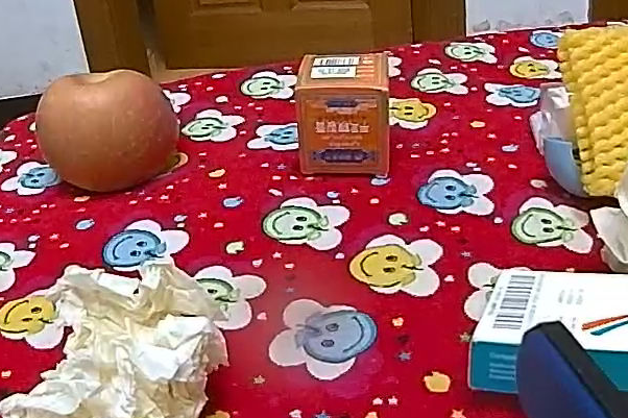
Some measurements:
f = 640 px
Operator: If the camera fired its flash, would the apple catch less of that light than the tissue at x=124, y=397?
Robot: yes
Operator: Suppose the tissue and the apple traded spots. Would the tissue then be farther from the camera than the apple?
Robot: yes
